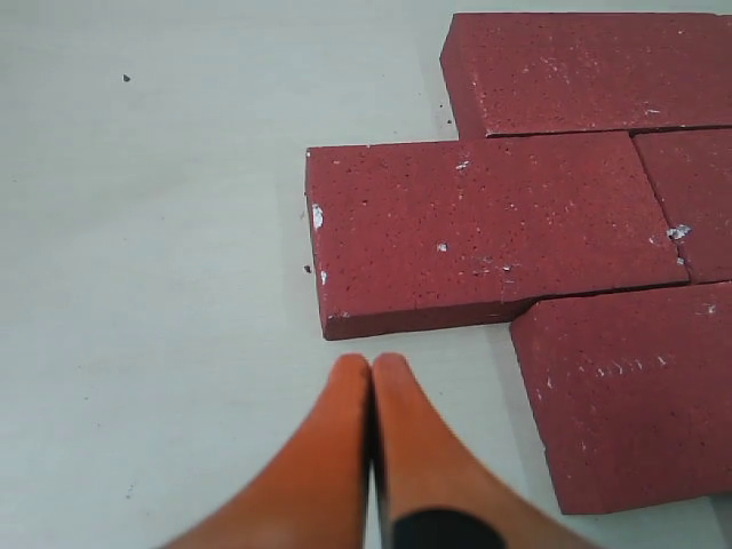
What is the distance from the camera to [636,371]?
0.334m

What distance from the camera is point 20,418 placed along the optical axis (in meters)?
0.322

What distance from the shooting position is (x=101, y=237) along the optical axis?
37.7 centimetres

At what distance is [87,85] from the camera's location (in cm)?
43.1

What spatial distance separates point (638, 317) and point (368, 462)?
0.304 metres

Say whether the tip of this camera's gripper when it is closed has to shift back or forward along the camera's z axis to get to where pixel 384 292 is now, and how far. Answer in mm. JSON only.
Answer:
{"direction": "forward", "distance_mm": 214}

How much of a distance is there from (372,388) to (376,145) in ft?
0.977

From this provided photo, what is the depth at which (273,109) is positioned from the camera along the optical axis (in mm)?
446

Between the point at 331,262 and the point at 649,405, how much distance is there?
0.201 meters

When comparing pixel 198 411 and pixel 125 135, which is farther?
pixel 125 135

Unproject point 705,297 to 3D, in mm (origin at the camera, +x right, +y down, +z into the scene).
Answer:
(217, 31, 363)

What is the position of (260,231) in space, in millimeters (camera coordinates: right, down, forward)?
(-74, -12, 395)

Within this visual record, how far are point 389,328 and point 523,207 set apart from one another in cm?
12.0

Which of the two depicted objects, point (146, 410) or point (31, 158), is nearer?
point (146, 410)

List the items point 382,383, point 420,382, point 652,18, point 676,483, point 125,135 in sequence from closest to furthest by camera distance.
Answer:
point 382,383
point 676,483
point 420,382
point 125,135
point 652,18

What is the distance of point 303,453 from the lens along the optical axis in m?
0.079

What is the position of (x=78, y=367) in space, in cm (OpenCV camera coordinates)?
(-17.1, 7.1, 33.8)

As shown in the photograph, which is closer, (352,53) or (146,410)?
(146,410)

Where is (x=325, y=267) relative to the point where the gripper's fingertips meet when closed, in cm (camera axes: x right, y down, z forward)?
(-2.5, -2.1, 21.6)

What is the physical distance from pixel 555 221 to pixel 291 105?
0.222 metres

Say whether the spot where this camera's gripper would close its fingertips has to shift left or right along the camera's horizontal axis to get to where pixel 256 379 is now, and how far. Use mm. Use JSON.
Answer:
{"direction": "left", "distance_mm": 69}

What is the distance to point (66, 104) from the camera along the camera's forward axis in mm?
420

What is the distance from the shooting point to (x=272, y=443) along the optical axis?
0.335 meters

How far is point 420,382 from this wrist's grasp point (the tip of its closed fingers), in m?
0.252

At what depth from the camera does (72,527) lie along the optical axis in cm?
30.2

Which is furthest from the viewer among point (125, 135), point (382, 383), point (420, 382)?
point (125, 135)

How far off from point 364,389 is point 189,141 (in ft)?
1.193
